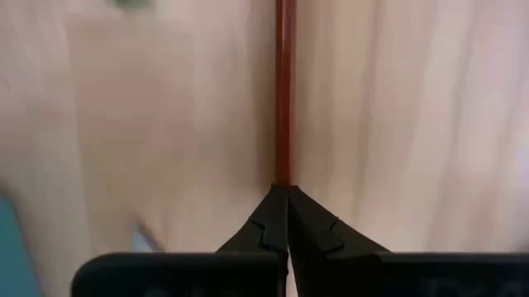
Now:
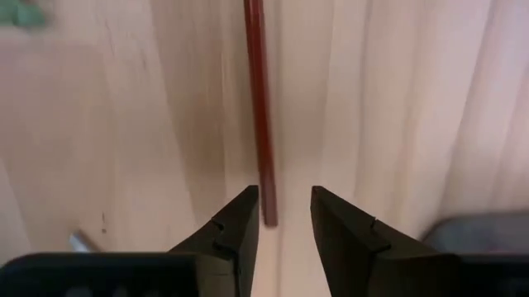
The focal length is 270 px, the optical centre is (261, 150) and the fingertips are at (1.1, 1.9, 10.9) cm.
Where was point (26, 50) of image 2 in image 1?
[121, 30]
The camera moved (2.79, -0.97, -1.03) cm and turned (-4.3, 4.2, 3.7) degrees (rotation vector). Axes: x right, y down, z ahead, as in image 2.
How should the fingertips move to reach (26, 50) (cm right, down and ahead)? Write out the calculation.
In image 1: (121, 30)
Lens distortion: small
Corrected for the turn = (121, 30) rotated by (4.3, -4.2, -3.7) degrees = (80, 10)
Disparity in x = 80 - 26 = 54 px
Pixels from centre = 80 - 261 = -181 px
Depth = (focal length * move right - pixels from centre * move ahead) / disparity = (270 * 2.79 - (-181) * (-1.03)) / 54 = (753.3 - 186.43) / 54 = 566.87 / 54 = 10.5 cm
Right of the camera ≈ -9.3 cm
Down from the camera ≈ -3.9 cm
Offset = (right, down, depth) - fingertips = (-9.3, -3.9, 10.5) - (1.1, 1.9, 10.9) = (-10.4, -5.8, -0.4) cm
If I closed now, would that point be between the fingertips? no
